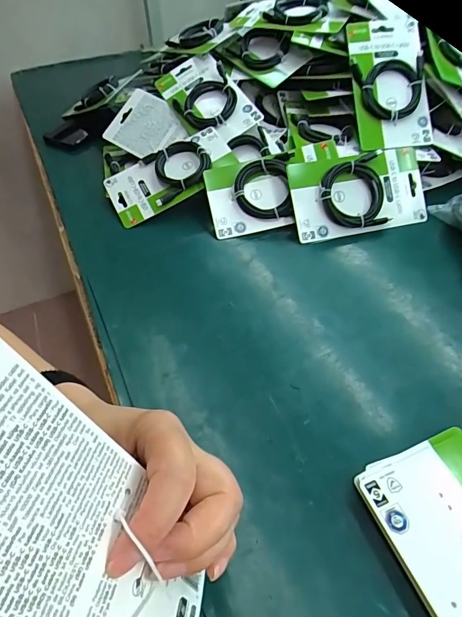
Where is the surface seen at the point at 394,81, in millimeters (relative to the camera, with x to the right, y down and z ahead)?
(227, -315, 543)

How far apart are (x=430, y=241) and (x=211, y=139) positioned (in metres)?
0.33

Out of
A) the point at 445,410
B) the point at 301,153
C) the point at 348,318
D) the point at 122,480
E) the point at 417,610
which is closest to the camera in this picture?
the point at 122,480

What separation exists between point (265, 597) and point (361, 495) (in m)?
0.10

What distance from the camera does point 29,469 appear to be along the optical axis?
0.449 ft

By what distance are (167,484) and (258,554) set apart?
0.494 ft

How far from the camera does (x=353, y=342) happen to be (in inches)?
15.45

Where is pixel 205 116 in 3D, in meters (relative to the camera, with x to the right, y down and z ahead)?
(-0.038, -0.292, 0.596)

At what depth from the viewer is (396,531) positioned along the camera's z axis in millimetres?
271

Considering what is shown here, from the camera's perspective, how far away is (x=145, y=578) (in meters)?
0.17

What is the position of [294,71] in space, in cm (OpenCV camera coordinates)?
(9.9, -37.2, 61.4)

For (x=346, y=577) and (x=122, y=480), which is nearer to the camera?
(x=122, y=480)

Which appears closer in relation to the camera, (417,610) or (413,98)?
(417,610)

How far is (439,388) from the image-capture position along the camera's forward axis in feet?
1.16

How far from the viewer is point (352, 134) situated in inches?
22.68

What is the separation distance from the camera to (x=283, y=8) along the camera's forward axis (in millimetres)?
636

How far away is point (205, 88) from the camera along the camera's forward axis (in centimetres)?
62.1

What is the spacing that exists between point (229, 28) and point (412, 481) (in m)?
0.70

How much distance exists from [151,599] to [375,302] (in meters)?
0.34

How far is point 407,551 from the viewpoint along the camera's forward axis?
0.26m

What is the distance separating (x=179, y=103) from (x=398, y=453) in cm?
57.4

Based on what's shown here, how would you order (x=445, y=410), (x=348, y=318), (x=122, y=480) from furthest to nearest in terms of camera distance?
1. (x=348, y=318)
2. (x=445, y=410)
3. (x=122, y=480)

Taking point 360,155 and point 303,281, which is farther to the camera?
point 360,155
